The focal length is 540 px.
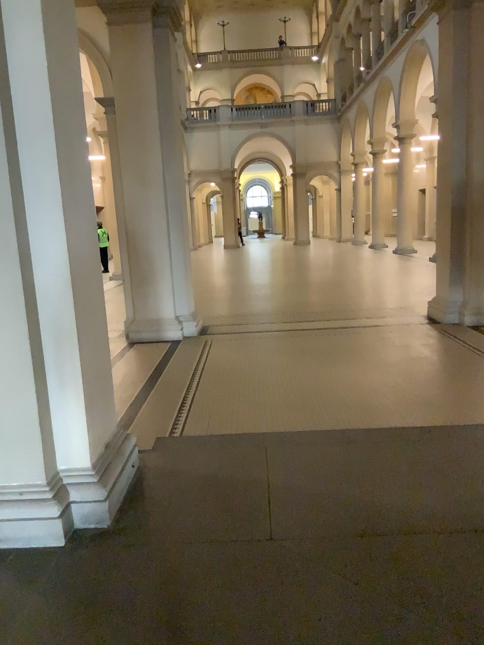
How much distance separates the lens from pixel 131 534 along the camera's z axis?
2658 mm

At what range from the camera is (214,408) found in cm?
441

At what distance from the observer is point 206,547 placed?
2.51 meters

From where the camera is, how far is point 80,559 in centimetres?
248

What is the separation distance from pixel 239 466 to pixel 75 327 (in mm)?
1354

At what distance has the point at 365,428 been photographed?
3.85 metres

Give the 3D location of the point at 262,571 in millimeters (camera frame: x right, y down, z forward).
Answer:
(92, 1108, 2312)

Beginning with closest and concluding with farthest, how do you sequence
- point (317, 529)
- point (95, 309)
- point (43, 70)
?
point (43, 70), point (317, 529), point (95, 309)

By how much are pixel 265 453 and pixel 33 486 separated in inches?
57.4

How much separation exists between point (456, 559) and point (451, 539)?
15 centimetres

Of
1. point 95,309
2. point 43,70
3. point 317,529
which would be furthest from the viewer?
point 95,309

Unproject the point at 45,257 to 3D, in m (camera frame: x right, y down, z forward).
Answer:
(-0.93, -0.28, 2.54)

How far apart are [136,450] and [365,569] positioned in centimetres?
177

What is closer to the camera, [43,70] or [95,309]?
[43,70]

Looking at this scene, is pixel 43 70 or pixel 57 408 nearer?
pixel 43 70

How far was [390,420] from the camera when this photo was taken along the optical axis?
3.97 meters

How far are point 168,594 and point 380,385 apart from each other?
2.88 m

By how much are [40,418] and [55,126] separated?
1.40 meters

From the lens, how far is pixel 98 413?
2.95 m

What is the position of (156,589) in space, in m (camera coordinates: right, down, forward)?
(-0.35, 1.15, 2.24)

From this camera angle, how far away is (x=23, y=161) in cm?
241

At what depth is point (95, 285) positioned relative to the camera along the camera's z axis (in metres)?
2.95
